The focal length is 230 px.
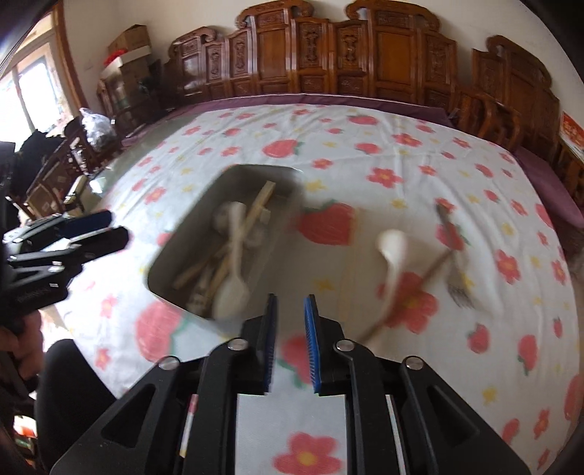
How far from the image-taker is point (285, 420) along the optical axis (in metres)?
0.152

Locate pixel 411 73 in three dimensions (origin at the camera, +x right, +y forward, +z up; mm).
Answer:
(627, 778, 898)

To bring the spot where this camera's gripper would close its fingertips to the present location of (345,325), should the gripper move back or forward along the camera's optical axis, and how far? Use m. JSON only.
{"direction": "forward", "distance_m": 0.072}

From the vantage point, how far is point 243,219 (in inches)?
10.30

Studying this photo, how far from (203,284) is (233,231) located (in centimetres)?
6.9

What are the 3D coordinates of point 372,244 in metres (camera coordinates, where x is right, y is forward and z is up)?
(0.097, 0.254, 0.002)

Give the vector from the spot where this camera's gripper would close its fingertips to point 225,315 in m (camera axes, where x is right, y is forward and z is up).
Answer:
(-0.065, 0.077, -0.030)

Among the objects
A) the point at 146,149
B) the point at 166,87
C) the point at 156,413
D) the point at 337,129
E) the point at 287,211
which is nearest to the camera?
the point at 156,413

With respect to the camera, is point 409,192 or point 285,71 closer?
point 409,192

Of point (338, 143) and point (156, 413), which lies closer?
point (156, 413)

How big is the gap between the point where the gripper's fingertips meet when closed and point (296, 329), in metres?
0.087

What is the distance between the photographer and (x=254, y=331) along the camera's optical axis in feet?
0.285

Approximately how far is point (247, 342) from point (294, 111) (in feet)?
2.096

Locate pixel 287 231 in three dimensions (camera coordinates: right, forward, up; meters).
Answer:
(-0.003, 0.240, 0.017)

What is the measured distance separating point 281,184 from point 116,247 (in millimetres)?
223

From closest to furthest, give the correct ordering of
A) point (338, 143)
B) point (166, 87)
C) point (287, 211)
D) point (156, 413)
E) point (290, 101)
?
point (156, 413)
point (287, 211)
point (338, 143)
point (290, 101)
point (166, 87)

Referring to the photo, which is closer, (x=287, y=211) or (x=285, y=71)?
(x=287, y=211)

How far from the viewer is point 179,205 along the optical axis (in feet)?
1.150

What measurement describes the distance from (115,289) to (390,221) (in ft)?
1.324

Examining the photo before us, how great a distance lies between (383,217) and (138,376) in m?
0.360

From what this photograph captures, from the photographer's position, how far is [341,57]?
0.875 metres

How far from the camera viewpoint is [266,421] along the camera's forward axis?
15.2 centimetres

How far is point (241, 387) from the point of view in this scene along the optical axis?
0.202 ft

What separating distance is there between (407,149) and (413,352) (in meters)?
0.386

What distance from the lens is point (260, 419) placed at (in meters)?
0.154

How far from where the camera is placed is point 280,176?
0.289m

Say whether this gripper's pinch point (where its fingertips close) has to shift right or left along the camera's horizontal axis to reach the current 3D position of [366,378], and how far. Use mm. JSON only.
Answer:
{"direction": "right", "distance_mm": 23}
